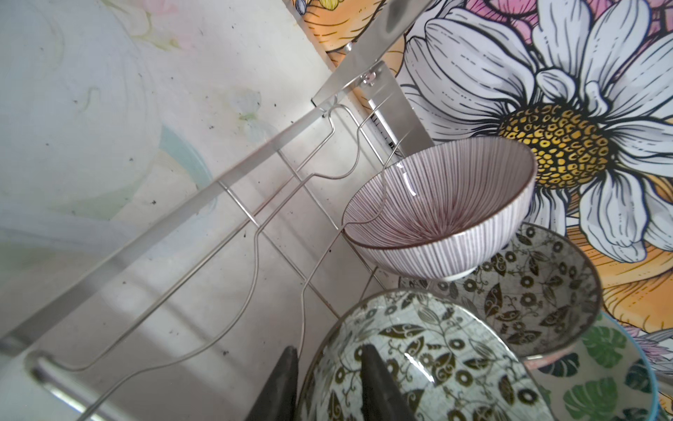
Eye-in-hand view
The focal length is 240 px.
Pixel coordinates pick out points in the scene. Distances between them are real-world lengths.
The distance separating pixel (490, 385) and pixel (154, 33) is roughly 27.5 centimetres.
Between pixel (227, 334) and pixel (201, 67), the nearer to the camera turns out to be pixel (227, 334).
Of pixel (257, 39) and pixel (154, 33), the more distant from the viewpoint is pixel (257, 39).
Relative to the camera, pixel (490, 385) sits at a depth of 11.1 centimetres.
